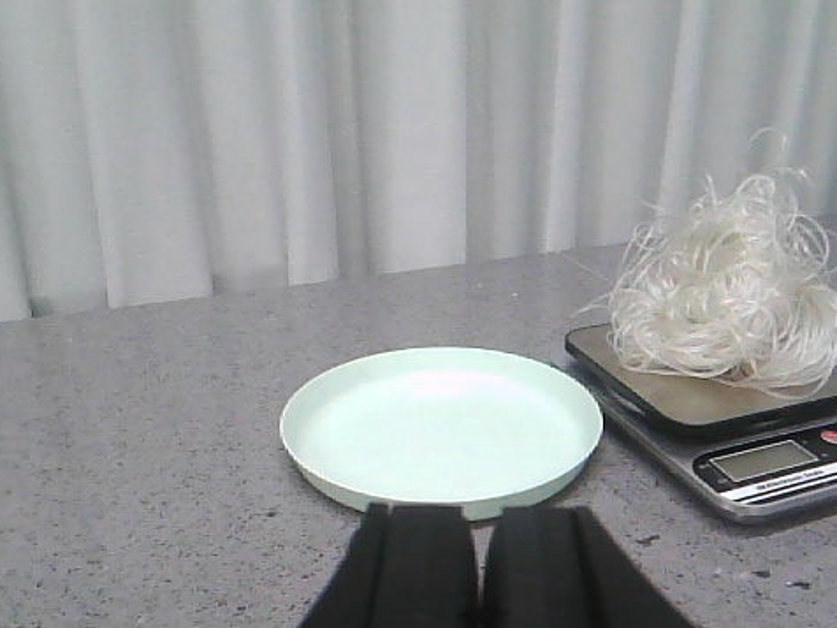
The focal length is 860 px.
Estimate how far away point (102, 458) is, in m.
0.492
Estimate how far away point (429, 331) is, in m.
0.673
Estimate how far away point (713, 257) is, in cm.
51.4
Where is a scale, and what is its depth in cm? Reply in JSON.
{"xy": [764, 456], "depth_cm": 45.1}
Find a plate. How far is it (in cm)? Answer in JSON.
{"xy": [482, 431], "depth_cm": 50.9}
